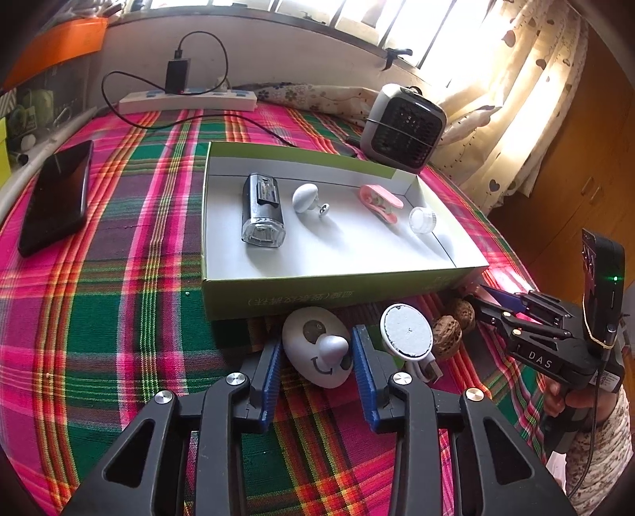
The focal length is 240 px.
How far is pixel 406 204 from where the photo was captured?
0.283 meters

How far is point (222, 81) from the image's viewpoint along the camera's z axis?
31.0 cm

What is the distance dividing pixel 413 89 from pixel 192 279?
433 millimetres

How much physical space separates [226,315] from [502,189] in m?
1.041

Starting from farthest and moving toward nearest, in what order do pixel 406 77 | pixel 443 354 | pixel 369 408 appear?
pixel 406 77 > pixel 443 354 > pixel 369 408

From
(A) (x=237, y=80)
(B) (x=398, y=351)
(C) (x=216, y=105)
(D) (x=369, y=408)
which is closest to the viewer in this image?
(D) (x=369, y=408)

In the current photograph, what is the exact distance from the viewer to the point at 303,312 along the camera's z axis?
4.88 inches

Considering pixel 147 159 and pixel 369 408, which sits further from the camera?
pixel 147 159

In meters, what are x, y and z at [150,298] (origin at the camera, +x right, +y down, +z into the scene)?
(-0.094, 0.016, 0.115)

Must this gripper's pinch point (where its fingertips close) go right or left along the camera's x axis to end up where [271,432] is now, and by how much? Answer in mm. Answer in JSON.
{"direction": "left", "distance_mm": 21}

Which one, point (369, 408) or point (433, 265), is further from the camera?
point (433, 265)

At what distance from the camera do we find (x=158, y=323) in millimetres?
109

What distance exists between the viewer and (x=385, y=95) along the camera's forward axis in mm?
281

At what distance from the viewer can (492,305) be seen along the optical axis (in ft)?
0.553

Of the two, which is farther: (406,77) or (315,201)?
(406,77)

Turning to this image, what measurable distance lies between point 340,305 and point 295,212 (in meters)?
0.093

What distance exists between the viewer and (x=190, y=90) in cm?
31.4

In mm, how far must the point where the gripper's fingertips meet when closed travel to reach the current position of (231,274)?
62

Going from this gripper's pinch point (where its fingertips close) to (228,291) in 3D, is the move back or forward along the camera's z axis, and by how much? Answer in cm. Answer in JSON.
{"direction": "back", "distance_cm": 2.7}

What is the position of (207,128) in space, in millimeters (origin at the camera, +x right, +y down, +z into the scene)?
(-147, -190, 266)

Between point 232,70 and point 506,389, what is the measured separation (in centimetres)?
67.0

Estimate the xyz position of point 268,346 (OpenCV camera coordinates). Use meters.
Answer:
(-0.021, 0.033, 0.100)

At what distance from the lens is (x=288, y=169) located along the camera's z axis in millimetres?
219

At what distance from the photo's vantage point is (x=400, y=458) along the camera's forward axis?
0.153ft

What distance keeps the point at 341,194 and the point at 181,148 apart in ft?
0.606

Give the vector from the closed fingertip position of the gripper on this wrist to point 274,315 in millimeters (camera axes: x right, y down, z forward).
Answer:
(-24, -9, 6)
